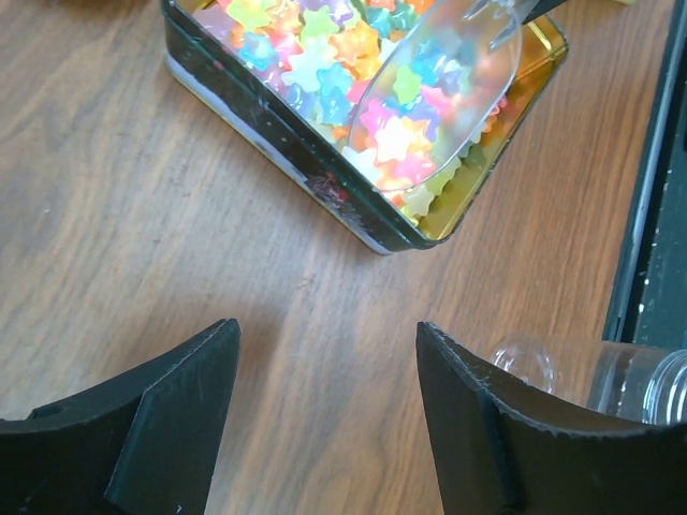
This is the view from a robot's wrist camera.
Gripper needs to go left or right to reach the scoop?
Right
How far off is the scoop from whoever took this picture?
Roughly 241mm
